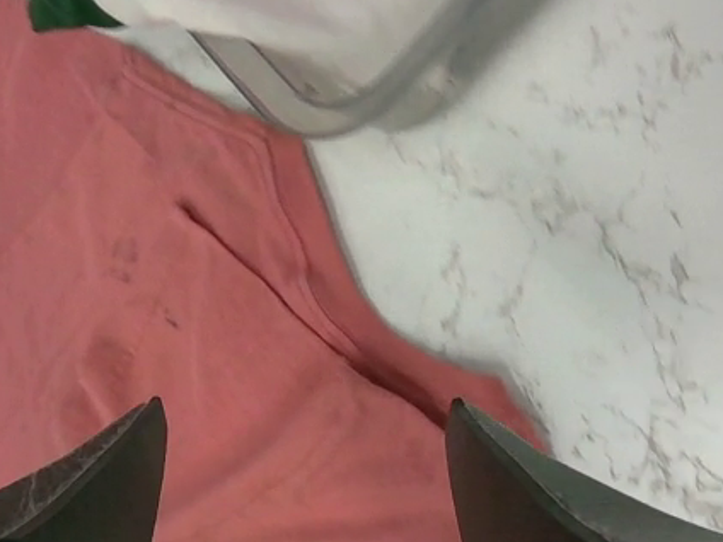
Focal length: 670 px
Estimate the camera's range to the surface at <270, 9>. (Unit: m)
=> 0.282 m
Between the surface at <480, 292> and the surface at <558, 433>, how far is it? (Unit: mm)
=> 70 mm
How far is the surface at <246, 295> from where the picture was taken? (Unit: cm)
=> 35.9 cm
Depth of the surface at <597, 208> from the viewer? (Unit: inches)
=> 11.4 in
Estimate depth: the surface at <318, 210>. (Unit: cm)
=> 34.5 cm
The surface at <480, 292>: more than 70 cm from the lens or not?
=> no
